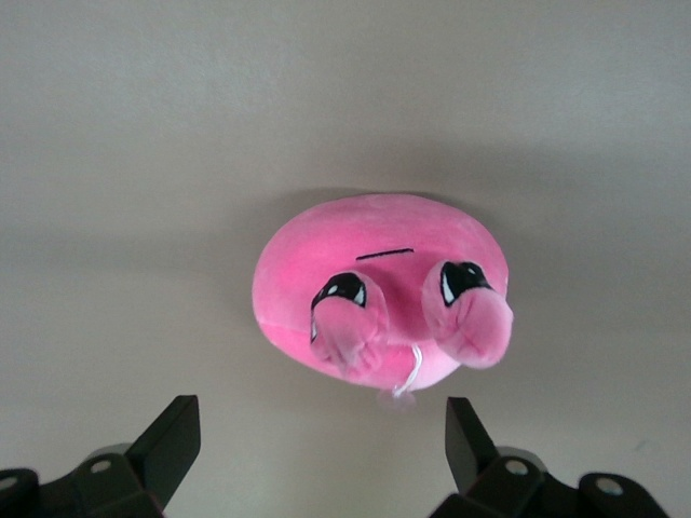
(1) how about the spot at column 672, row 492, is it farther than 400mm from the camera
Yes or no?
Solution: Yes
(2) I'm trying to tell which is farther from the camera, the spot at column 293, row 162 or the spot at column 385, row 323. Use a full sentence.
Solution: In this photo, of the spot at column 293, row 162 and the spot at column 385, row 323, the more distant one is the spot at column 293, row 162.
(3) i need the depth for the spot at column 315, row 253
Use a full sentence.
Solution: Relative to the camera, the spot at column 315, row 253 sits at a depth of 274mm.
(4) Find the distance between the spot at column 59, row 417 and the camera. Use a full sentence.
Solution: From the viewpoint of this photo, the spot at column 59, row 417 is 444mm away.
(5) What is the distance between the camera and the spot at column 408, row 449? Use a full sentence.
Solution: The spot at column 408, row 449 has a depth from the camera of 469mm.
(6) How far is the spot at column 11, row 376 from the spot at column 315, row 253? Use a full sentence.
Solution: As the crow flies, the spot at column 11, row 376 to the spot at column 315, row 253 is 378mm.
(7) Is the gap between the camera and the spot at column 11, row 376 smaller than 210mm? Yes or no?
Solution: No
